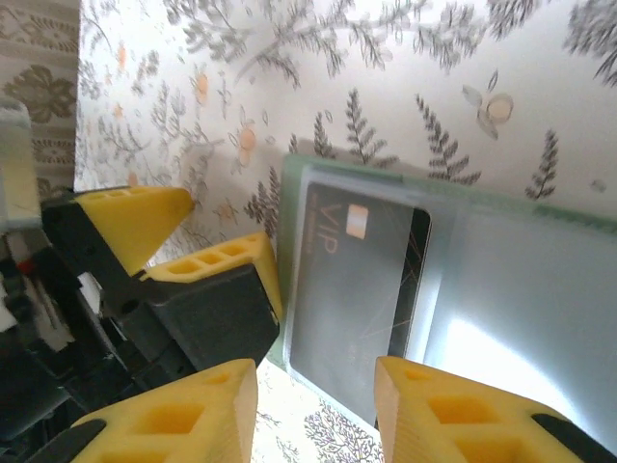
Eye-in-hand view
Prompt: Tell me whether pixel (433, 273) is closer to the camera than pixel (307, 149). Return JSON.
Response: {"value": true}

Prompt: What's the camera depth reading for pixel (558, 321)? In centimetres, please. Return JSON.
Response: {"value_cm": 10.1}

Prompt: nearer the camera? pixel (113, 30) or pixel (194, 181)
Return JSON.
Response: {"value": "pixel (194, 181)"}

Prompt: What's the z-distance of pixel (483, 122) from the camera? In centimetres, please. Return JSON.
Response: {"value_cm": 11.3}

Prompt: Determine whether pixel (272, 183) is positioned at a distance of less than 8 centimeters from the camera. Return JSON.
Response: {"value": false}

